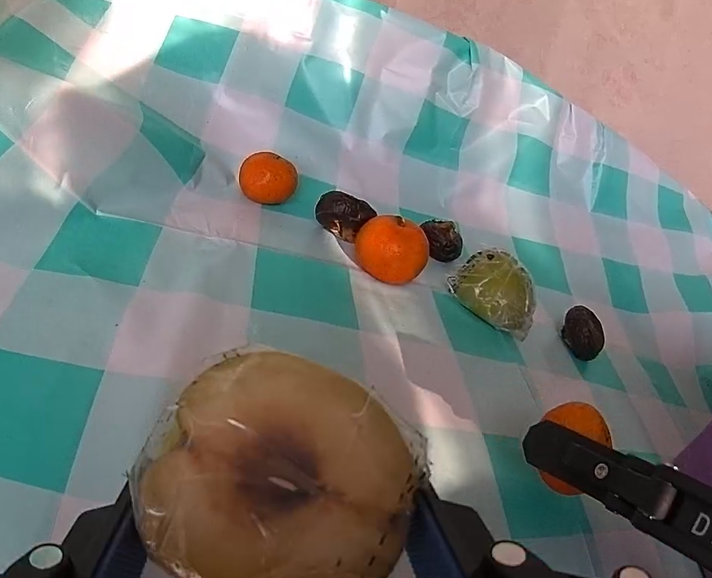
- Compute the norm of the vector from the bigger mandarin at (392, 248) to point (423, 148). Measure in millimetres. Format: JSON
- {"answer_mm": 175}
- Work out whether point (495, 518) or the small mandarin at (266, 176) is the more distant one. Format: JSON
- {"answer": "small mandarin at (266, 176)"}
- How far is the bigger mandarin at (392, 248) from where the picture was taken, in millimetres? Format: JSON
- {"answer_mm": 267}
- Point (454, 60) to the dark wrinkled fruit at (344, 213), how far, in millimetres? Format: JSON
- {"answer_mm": 211}
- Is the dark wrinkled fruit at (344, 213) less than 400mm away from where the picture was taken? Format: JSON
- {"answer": true}
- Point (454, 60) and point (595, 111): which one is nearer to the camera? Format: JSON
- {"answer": "point (454, 60)"}
